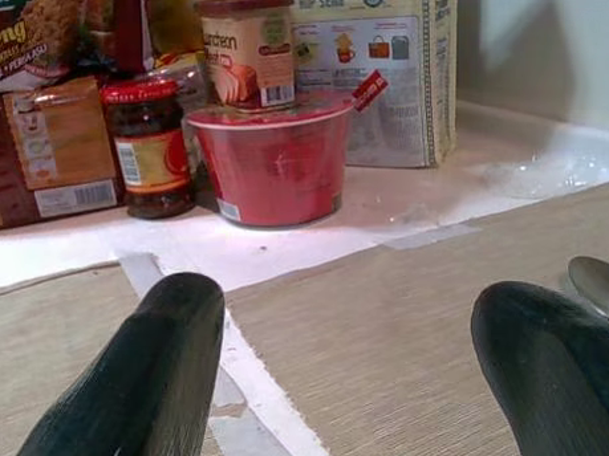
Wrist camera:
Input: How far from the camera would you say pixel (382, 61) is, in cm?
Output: 48.1 cm
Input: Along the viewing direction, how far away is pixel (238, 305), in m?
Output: 0.319 m
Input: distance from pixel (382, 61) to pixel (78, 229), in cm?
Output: 30.4 cm
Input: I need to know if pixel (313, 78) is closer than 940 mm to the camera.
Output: yes
